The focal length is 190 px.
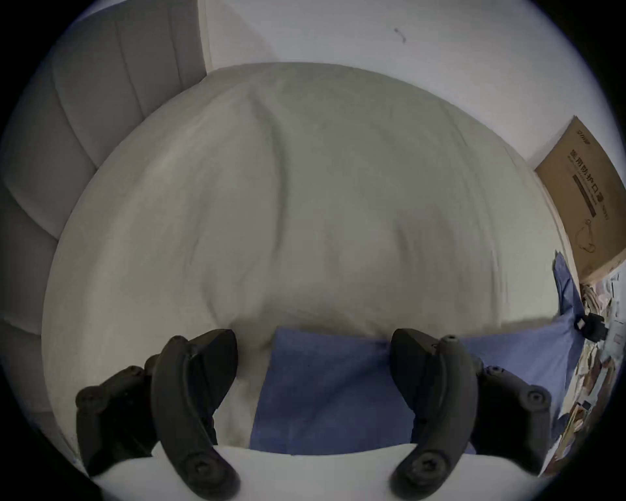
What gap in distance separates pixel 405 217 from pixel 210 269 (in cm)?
13.5

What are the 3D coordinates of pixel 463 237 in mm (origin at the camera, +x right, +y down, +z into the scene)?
(126, -11, 123)

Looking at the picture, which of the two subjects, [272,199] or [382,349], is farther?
[272,199]

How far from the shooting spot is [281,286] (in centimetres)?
9.7

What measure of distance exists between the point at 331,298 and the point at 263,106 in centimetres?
23.1

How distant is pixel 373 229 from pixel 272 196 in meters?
0.072

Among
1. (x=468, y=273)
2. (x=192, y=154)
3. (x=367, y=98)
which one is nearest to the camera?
(x=468, y=273)

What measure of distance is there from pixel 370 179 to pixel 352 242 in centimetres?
6.0

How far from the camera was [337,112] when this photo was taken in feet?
0.595

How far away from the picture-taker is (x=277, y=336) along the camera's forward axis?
0.287ft

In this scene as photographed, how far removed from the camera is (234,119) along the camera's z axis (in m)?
0.164

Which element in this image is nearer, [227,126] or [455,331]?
[455,331]

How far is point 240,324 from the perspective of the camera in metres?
0.087

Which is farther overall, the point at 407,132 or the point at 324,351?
the point at 407,132

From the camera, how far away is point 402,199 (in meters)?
0.131

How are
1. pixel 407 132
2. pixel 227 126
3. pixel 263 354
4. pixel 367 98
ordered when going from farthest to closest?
pixel 367 98 → pixel 407 132 → pixel 227 126 → pixel 263 354

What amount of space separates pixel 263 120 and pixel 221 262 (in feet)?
0.523

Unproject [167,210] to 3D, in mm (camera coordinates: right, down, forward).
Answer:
(-112, -32, 111)

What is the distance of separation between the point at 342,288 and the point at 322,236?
3.3cm

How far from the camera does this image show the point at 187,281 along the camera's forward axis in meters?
0.093

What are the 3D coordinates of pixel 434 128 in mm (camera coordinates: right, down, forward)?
(188, -192, 206)

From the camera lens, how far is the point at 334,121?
0.559 ft

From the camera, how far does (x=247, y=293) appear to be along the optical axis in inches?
3.72
